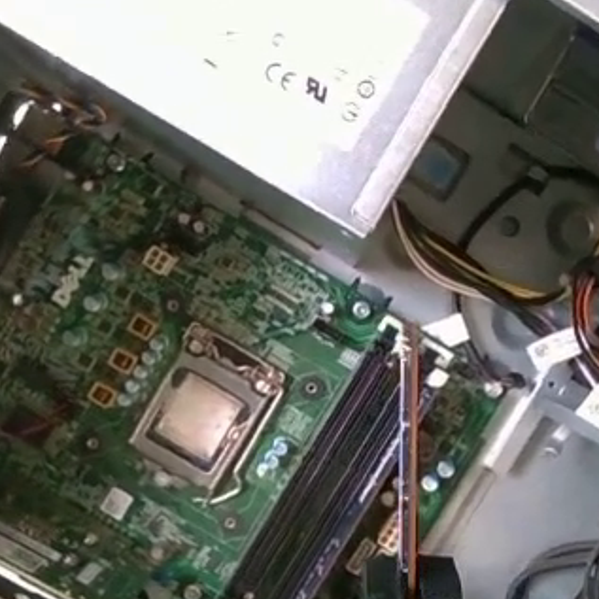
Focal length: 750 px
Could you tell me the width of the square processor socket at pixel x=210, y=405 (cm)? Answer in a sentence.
The square processor socket at pixel x=210, y=405 is approximately 4.8 cm in width.

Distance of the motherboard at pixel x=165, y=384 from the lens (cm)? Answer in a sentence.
The range from the camera to the motherboard at pixel x=165, y=384 is 34.5 cm.

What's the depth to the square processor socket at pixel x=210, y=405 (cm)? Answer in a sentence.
The distance from the camera to the square processor socket at pixel x=210, y=405 is 34.6 cm.

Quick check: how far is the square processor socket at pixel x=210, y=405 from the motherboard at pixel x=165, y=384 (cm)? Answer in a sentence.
The direct distance between the square processor socket at pixel x=210, y=405 and the motherboard at pixel x=165, y=384 works out to 2.3 cm.

